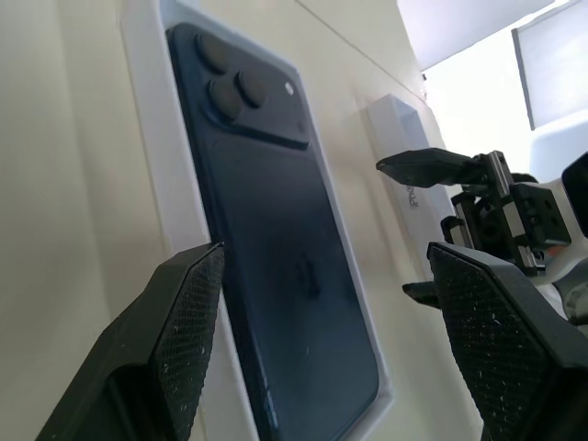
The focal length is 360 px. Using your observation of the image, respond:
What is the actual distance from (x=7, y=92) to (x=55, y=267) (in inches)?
2.03

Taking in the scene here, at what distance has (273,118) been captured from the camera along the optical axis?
16.7 centimetres

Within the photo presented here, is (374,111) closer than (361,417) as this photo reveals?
No

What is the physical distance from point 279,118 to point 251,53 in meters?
0.034

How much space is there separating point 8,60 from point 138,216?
5.7 cm

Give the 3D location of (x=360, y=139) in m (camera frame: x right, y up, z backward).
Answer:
(0.058, 0.073, -0.317)

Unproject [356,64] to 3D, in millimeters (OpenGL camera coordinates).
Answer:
(66, 166, -379)

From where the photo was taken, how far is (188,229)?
11.5 centimetres

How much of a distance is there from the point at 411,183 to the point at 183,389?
191 mm

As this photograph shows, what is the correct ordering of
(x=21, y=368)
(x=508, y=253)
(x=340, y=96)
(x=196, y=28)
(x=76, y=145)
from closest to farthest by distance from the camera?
(x=21, y=368) → (x=76, y=145) → (x=196, y=28) → (x=508, y=253) → (x=340, y=96)

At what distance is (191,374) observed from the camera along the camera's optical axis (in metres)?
0.074

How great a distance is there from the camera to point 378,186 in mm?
311

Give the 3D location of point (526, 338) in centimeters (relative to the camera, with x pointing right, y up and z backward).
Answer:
(4.0, -2.0, -6.2)

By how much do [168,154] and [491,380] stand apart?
4.25 inches

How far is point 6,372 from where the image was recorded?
0.260 feet

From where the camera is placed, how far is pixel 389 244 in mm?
291

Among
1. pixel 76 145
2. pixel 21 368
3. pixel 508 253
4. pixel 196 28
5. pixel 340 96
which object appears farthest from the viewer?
pixel 340 96

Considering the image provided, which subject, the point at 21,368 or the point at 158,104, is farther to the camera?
the point at 158,104

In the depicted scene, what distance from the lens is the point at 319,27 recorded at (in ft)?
1.061

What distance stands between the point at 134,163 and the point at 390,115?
0.290 m

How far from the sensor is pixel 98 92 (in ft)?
0.403

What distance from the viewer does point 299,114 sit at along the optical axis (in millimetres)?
190
